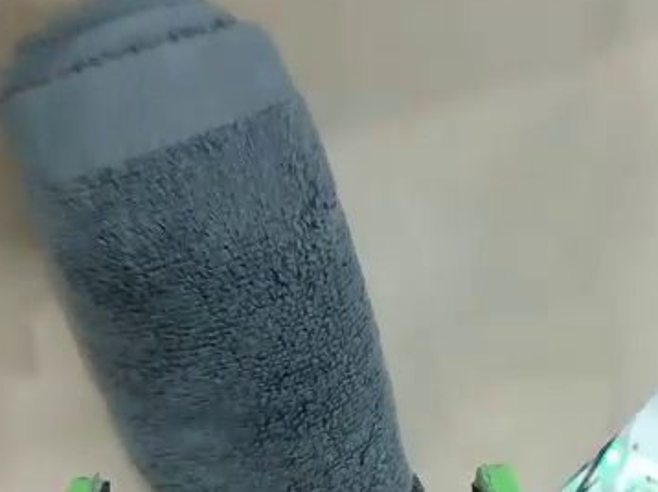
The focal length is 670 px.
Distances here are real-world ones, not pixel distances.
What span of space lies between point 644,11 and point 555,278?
0.194 metres

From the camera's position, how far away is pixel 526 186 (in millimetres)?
315

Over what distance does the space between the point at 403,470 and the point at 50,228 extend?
12.0 centimetres

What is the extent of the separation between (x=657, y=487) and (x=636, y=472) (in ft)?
0.093

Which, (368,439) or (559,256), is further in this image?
(559,256)

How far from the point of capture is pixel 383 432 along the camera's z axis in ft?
0.589

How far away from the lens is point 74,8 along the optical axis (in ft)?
0.634

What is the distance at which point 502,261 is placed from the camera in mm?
306

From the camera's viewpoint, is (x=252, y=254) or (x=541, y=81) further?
(x=541, y=81)

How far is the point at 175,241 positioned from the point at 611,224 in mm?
290

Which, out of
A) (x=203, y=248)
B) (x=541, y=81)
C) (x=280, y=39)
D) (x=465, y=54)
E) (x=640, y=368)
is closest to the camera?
(x=203, y=248)

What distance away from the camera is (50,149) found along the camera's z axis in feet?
0.467

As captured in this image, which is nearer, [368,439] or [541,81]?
[368,439]

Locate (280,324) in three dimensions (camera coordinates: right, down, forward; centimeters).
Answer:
(-1.2, 1.8, 15.7)

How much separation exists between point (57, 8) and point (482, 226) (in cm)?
19.9

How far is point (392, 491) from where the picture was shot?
0.181m

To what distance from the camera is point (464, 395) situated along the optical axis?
0.298 metres

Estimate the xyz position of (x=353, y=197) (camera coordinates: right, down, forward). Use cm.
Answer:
(1.0, -1.9, 25.6)

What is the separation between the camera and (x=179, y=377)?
6.14 inches

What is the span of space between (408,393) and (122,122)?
18.2 centimetres

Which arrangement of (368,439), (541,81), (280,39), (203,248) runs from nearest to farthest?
(203,248)
(368,439)
(280,39)
(541,81)

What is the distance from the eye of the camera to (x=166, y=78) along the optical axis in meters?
0.143

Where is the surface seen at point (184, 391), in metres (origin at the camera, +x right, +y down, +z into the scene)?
(-0.035, 0.035, 0.157)
